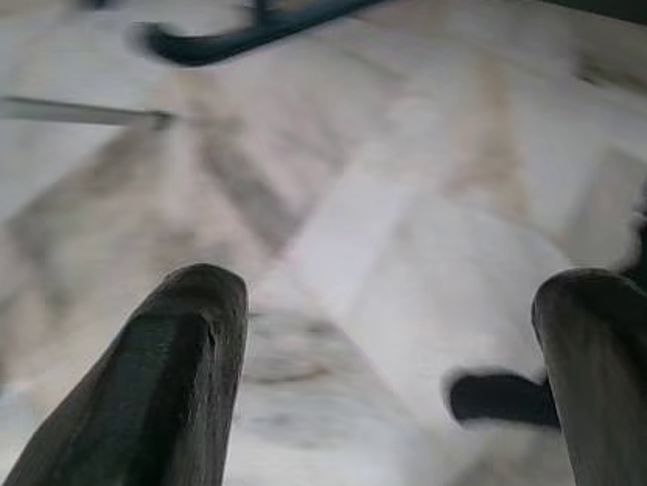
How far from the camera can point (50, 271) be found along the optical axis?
0.854 meters

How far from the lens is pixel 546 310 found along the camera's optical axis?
0.098m

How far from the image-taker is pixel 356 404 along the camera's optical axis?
78.8 centimetres

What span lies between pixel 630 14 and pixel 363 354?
533mm

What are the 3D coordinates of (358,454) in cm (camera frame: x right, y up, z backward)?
(4.2, -25.5, -76.2)

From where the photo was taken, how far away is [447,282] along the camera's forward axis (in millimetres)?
843

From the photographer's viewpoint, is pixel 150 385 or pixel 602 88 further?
pixel 602 88

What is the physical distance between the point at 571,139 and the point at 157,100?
61.3 centimetres

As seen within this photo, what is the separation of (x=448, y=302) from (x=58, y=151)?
590mm

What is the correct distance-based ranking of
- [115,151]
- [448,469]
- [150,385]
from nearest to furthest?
[150,385], [448,469], [115,151]

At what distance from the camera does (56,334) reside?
0.823 meters

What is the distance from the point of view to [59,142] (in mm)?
930

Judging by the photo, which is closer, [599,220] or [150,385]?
[150,385]

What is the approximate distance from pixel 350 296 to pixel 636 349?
0.771 metres

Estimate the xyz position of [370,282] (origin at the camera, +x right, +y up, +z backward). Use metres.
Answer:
(0.063, -0.053, -0.846)

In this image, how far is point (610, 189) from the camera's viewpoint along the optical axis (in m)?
0.887

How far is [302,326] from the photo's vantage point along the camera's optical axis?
2.710ft

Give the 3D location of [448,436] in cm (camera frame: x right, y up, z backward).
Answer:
(15.4, -23.9, -77.2)

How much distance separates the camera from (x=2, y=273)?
2.808 feet

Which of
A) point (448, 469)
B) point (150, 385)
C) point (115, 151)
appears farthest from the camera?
point (115, 151)

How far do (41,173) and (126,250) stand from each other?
0.580ft
